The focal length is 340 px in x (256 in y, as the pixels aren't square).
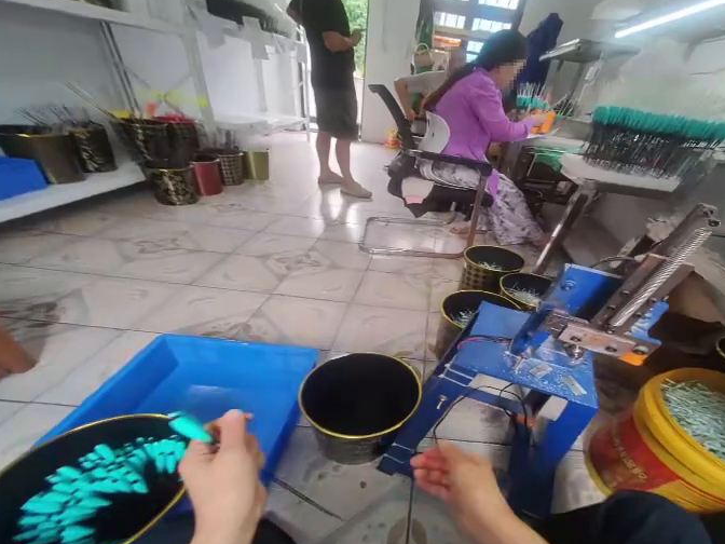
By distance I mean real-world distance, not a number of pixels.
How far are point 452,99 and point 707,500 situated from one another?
5.653ft

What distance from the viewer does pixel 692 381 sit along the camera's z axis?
634 millimetres

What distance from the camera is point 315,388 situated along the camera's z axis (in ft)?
3.896

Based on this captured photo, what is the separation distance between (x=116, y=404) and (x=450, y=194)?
1.413m

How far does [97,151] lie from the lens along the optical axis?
1.985 metres

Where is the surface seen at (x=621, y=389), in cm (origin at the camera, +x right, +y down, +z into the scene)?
(85.9, 52.2, 98.0)

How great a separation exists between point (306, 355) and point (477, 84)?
142.8 centimetres

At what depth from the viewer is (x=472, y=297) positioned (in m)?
1.039

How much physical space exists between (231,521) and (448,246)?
6.417 feet

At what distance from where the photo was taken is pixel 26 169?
180.1cm

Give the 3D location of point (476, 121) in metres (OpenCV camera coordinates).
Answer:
(0.475, -0.819, 1.393)

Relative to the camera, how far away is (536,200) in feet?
6.856

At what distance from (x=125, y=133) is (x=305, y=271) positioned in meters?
1.476

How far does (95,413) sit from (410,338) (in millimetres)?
802

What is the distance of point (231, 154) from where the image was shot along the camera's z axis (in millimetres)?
2478

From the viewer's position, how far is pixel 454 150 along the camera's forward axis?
1.453 metres

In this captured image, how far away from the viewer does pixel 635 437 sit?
59.2 cm

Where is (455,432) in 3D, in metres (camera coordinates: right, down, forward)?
(0.243, 0.561, 0.845)
